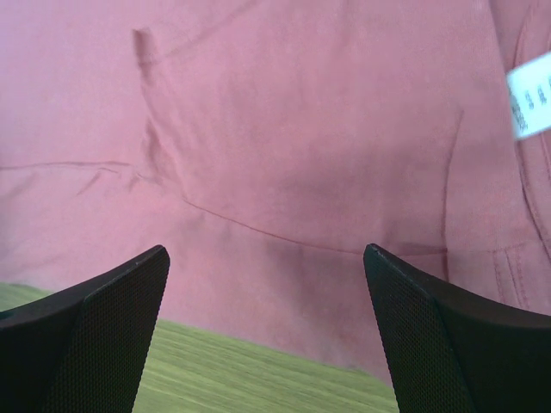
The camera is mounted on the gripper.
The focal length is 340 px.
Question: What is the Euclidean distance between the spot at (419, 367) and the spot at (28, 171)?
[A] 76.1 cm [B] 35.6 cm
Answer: B

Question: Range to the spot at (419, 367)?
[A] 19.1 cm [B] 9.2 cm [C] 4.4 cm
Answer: B

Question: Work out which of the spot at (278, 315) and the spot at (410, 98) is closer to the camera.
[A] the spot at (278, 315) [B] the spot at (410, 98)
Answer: B

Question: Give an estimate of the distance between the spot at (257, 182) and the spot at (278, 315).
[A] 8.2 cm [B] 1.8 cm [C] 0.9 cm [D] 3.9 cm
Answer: A

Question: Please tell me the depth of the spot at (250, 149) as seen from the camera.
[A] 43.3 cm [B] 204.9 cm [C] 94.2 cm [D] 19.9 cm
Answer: D

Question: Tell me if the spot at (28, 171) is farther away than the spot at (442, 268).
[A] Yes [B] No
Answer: A

